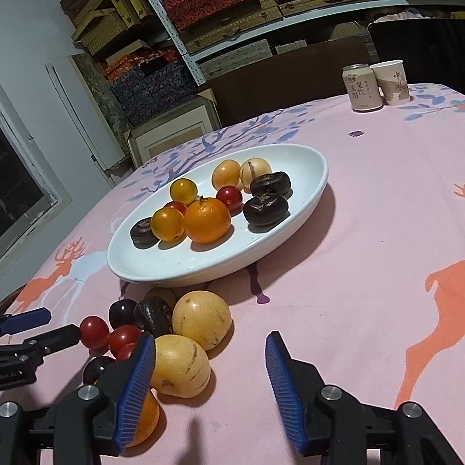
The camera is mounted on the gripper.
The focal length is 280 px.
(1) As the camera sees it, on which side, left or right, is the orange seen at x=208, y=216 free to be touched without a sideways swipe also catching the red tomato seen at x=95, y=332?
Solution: Right.
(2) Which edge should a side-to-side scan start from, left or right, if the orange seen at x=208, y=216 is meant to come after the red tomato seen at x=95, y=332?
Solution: Left.
